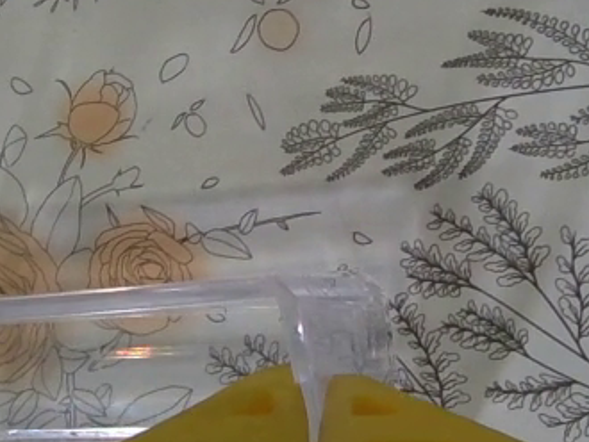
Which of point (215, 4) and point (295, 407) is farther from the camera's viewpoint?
point (215, 4)

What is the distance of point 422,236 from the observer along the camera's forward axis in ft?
0.485

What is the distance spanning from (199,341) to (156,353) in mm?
11

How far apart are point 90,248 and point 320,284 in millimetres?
56

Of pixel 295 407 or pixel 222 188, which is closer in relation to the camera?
pixel 295 407

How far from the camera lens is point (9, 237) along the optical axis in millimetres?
171

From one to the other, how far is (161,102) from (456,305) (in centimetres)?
7.9

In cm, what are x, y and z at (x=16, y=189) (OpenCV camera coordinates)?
(-6.7, -0.8, 16.9)

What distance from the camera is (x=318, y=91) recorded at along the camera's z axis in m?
0.149

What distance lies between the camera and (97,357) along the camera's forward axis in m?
0.169

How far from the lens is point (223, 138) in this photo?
155 mm

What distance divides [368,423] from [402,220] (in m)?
0.075

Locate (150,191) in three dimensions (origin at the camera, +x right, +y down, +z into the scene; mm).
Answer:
(-33, -7, 161)

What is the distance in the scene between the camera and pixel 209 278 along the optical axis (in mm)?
160

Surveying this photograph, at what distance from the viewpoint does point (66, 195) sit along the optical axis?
166mm

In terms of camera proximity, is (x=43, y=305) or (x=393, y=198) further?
(x=43, y=305)

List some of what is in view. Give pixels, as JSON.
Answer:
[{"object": "clear plastic box", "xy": [86, 305]}]

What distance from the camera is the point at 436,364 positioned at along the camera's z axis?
0.495 ft
